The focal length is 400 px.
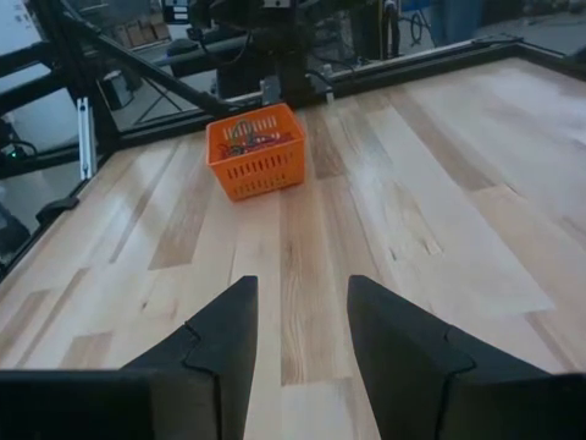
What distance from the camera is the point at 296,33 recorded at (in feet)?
2.099

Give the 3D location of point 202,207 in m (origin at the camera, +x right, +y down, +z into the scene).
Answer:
(-0.109, -0.015, 0.467)

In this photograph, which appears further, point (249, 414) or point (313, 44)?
point (313, 44)

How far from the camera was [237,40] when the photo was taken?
3.709 ft

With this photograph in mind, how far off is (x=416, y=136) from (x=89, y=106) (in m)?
0.555

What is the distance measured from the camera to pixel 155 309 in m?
0.329

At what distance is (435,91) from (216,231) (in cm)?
42.4

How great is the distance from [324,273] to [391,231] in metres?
0.075

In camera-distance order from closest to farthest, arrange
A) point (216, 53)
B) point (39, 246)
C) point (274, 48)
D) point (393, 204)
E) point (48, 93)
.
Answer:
point (393, 204) → point (39, 246) → point (274, 48) → point (48, 93) → point (216, 53)

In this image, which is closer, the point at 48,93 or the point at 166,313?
the point at 166,313

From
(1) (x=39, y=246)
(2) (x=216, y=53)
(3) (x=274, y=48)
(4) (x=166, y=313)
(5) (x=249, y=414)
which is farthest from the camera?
(2) (x=216, y=53)

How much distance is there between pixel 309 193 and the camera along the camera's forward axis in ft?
1.436

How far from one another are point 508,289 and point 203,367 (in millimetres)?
268

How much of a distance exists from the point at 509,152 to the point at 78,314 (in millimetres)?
452

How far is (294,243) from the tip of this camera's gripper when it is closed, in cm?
25.8

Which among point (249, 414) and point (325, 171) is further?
point (325, 171)

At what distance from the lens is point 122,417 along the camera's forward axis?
3.5 cm

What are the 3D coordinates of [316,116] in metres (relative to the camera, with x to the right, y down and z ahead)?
(0.038, -0.167, 0.645)

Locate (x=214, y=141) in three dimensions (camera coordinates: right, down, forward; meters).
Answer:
(-0.104, -0.103, 0.512)

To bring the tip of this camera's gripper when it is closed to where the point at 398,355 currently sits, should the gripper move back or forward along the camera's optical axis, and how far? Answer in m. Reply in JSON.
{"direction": "back", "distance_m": 0.034}

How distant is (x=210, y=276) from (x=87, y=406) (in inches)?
12.71

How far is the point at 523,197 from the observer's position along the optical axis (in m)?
0.354

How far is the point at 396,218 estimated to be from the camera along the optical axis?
0.367 m

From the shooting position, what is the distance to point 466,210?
13.93 inches

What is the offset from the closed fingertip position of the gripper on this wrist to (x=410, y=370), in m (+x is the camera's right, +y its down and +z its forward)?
(0.017, 0.008, -0.038)

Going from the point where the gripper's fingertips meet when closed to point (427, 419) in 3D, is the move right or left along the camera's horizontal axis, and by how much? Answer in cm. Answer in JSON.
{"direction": "right", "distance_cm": 1.9}

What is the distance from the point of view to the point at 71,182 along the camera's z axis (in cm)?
64.8
